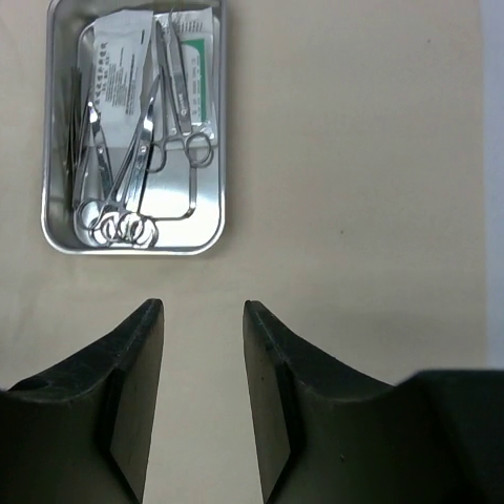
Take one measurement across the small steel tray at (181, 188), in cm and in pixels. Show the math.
True size ≈ 16.5 cm
Edge pixels: (45, 126), (225, 128)
Apparent size = √((225 − 45)² + (128 − 126)²) = 180 px
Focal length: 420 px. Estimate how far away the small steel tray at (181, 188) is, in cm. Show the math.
Distance = focal length × true size ÷ apparent size = 420 × 16.5 ÷ 180 = 38.5 cm
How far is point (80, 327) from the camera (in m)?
0.384
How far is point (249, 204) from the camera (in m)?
0.364
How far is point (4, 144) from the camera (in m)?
0.405
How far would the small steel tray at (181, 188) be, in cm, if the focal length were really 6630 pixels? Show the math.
Distance = focal length × true size ÷ apparent size = 6630 × 16.5 ÷ 180 = 607.8 cm
